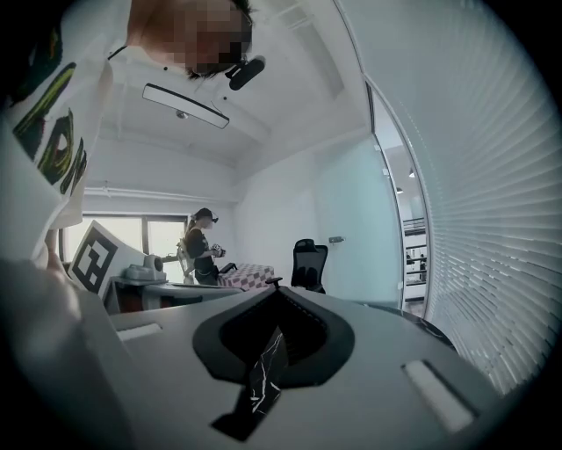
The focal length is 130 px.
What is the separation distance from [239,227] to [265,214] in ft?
3.020

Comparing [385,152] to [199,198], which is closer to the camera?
[385,152]

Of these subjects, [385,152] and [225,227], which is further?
[225,227]

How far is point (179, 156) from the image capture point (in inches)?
91.48

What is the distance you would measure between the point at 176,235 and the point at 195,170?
1.553 metres

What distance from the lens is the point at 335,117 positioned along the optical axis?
1.740m

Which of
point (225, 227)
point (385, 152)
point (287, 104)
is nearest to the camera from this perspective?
point (385, 152)

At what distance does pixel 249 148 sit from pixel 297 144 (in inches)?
55.57

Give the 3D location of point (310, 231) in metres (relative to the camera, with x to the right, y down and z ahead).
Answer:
(0.470, 0.165, 2.021)

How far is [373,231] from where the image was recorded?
4.834ft

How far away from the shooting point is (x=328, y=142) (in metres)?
1.836

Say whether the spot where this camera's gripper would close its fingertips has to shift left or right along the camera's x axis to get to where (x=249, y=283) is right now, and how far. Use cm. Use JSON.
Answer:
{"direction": "left", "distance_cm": 35.2}

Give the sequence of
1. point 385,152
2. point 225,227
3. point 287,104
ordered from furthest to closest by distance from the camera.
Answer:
point 225,227, point 287,104, point 385,152

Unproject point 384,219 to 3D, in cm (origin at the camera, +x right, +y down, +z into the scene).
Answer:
(129.3, -2.1, 139.7)

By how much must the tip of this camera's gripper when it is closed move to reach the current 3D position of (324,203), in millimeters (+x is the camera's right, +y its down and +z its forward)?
(660, -313, 1779)

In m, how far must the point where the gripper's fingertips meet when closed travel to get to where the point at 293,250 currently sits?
1.826

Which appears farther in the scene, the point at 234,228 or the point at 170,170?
the point at 234,228

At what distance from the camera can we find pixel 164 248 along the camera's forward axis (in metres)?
2.250

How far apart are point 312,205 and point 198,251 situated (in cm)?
168.1

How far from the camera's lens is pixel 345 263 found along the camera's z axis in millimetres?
1681

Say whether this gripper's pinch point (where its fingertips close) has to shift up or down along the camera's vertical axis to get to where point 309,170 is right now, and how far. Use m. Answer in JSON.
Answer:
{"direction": "up", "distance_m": 0.863}

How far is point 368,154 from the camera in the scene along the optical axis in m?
1.489

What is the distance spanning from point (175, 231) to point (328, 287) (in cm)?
325.0

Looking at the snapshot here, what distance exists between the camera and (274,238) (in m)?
2.457

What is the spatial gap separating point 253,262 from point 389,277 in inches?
97.72

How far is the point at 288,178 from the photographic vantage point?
89.71 inches

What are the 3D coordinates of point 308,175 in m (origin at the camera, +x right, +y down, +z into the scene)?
(0.459, -0.738, 2.045)
